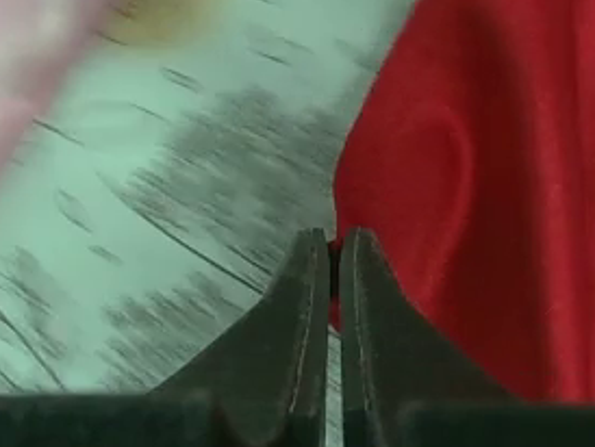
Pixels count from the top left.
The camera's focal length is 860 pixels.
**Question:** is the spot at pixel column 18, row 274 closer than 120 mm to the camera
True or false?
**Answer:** false

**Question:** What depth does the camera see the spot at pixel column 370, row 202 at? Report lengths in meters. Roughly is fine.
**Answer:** The depth is 0.17 m.

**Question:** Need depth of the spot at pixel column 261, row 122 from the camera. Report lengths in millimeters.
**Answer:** Roughly 183 mm.

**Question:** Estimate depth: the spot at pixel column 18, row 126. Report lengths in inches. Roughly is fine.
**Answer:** 7 in, roughly.

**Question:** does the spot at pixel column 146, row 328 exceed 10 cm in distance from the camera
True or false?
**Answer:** true

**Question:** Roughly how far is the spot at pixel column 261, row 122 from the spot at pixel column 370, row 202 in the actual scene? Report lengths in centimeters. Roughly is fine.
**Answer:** That's roughly 3 cm.

